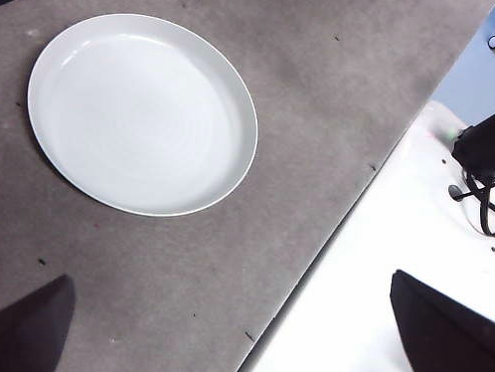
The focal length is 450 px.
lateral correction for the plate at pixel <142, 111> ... left
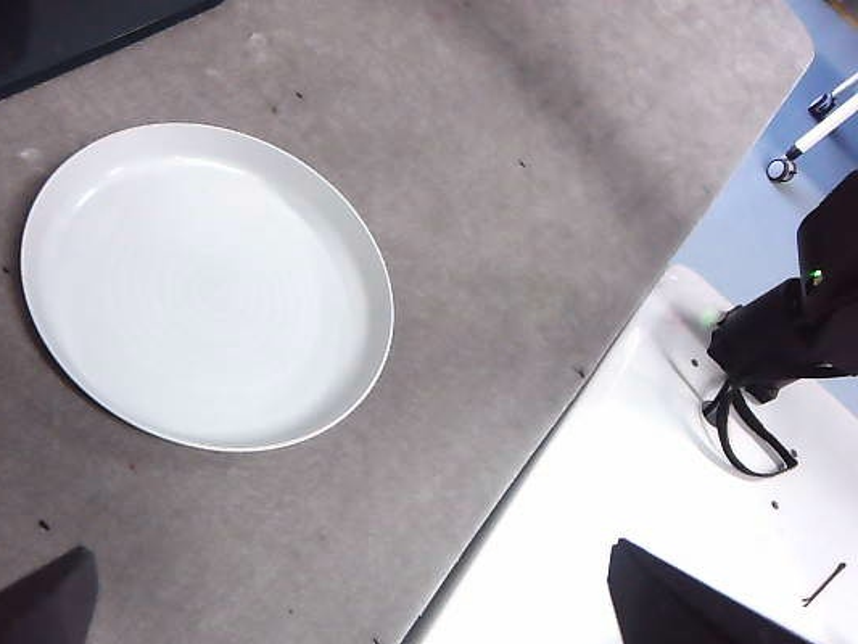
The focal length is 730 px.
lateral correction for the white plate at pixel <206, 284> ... left
